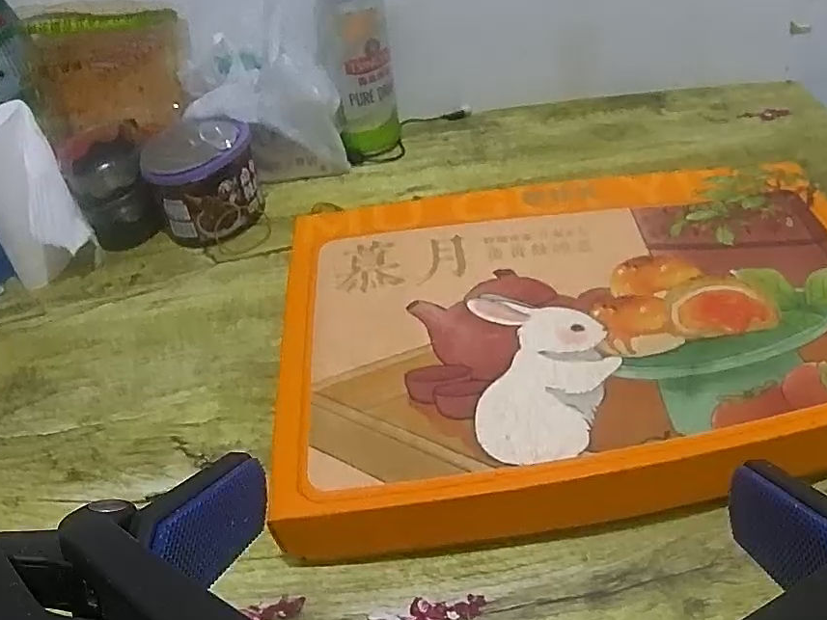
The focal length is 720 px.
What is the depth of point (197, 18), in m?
0.613
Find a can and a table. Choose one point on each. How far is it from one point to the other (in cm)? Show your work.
Can: pixel (362, 75), depth ≈ 62.4 cm
Table: pixel (14, 393), depth ≈ 46.9 cm
Offset in the image plane ≈ 37.4 cm
Depth offset = 62.4 − 46.9 = 15.5 cm
Straight-line distance = √(offset in the image plane² + depth offset²) = √(37.4² + 15.5²) = 40.5 cm
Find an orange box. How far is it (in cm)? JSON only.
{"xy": [593, 336], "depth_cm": 40.8}
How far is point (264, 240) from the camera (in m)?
0.593
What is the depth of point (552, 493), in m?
0.340
